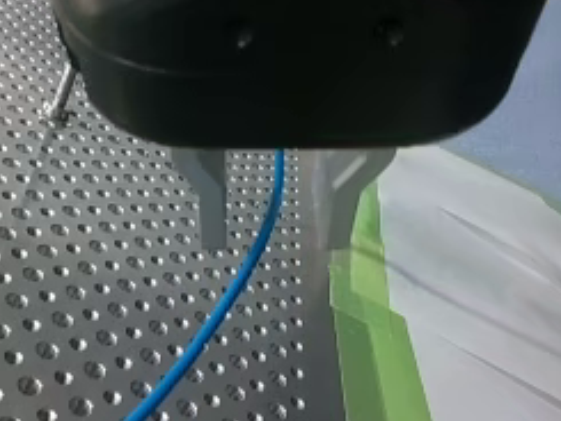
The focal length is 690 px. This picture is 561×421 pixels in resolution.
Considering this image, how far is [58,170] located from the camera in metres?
0.376

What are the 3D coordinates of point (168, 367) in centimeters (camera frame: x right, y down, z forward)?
(-4.7, 6.6, 29.0)

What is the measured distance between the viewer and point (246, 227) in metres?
0.425

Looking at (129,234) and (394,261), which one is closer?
(129,234)

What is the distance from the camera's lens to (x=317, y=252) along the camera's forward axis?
44.4cm

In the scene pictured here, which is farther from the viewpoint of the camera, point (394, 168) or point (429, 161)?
point (429, 161)

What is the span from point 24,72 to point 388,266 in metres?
0.280

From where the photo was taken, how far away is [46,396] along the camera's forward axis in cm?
24.7

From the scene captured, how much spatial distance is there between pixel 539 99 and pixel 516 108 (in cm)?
4.6

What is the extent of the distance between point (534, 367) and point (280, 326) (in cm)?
20.4

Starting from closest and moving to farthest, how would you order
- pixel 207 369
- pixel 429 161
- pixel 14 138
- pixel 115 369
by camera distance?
pixel 115 369
pixel 207 369
pixel 14 138
pixel 429 161

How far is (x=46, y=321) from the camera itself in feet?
0.910

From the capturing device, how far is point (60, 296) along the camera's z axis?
293 mm

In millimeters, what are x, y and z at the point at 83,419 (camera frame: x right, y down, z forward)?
(-71, 76, 247)

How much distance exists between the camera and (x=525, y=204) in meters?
0.809

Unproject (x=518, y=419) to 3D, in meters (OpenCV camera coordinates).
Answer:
(0.131, 0.116, 0.400)

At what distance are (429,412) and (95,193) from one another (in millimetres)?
209

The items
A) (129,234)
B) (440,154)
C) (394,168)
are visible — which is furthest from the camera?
(440,154)

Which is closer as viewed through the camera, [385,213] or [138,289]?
[138,289]

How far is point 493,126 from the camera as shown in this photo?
101.1 centimetres

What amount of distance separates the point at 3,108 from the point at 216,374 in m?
0.213

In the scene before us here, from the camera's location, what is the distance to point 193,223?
400mm

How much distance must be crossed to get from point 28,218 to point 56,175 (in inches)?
1.95
